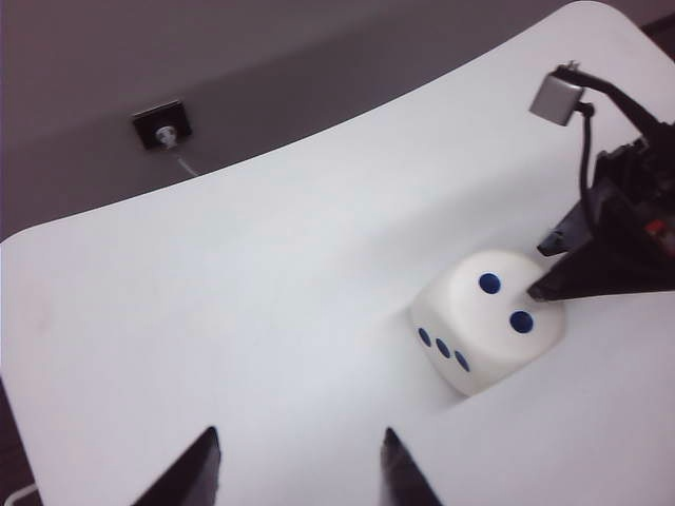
Q1. What depth would a depth sensor at the camera report for the spot at (617, 332)? Report lengths in cm. Round it. Answer in a sentence.
A1. The distance from the camera to the spot at (617, 332) comes out to 40 cm.

Q2. The spot at (462, 246) or the spot at (84, 451), which one's closer? Use a full sentence.
A2. Of the spot at (84, 451) and the spot at (462, 246), the shallower in depth is the spot at (84, 451).

Q3. The spot at (100, 66) or the spot at (535, 199): which one is nearer the camera? Use a full sentence.
A3. Of the spot at (100, 66) and the spot at (535, 199), the camera is closer to the spot at (535, 199).

Q4. Looking at this photo, what's the depth of the spot at (569, 47)? Report lengths in cm. Round it. Use a full sentence.
A4. In camera coordinates, the spot at (569, 47) has a depth of 54 cm.

Q5. Looking at this photo, what's the depth of the spot at (378, 267)? Report lengths in cm. Round it. Use a full sentence.
A5. The camera is separated from the spot at (378, 267) by 41 cm.

Q6. What's the straight distance from the spot at (617, 332) over to the spot at (378, 267)? Report lengths in cm. Round it. Use a full sentence.
A6. Measured in 3D, the distance from the spot at (617, 332) to the spot at (378, 267) is 21 cm.

Q7. So how far is the spot at (535, 199) from the spot at (84, 451)? Report lengths in cm. Round it. Use a full sentence.
A7. In the real scene, the spot at (535, 199) and the spot at (84, 451) are separated by 42 cm, point to point.

